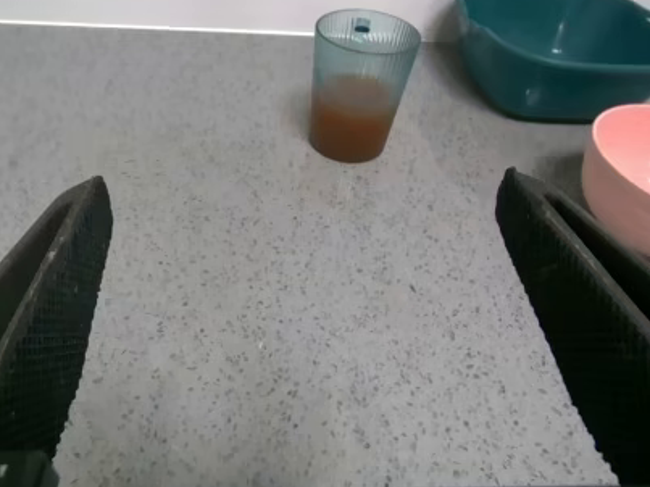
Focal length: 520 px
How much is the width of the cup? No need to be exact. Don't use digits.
Seven centimetres.
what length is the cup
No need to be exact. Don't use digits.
Thirteen centimetres.
